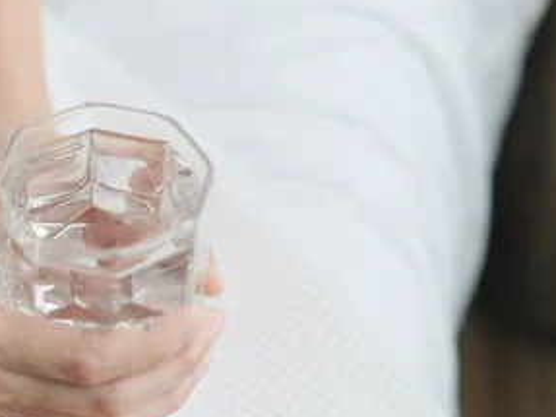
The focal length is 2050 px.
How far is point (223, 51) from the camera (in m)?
0.96
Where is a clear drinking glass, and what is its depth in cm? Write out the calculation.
Location: (101, 216)
Endpoints: (61, 320), (144, 111)
Size in the image = sqrt((144 - 61)^2 + (320 - 111)^2) = 225 px
Actual size: about 8.3 cm
Distance from the camera = focal length * actual size / size in the image = 2050 * 8.3 / 225 = 75.6 cm
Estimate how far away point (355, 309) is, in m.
0.84
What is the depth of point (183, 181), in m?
0.75
